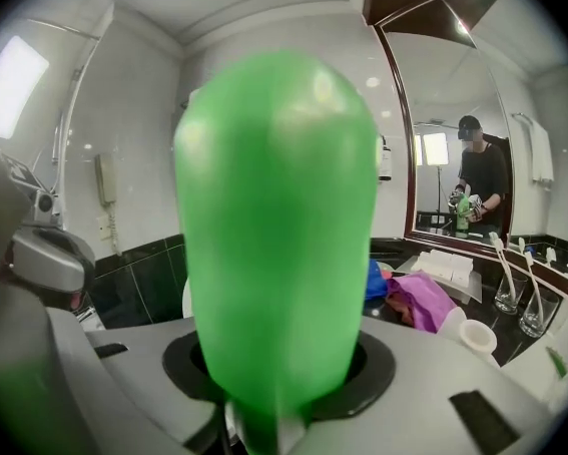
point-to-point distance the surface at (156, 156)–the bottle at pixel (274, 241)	976mm
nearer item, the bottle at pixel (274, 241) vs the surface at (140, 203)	the bottle at pixel (274, 241)
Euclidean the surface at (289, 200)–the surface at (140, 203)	883mm
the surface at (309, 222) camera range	41mm
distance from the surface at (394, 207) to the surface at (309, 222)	642mm
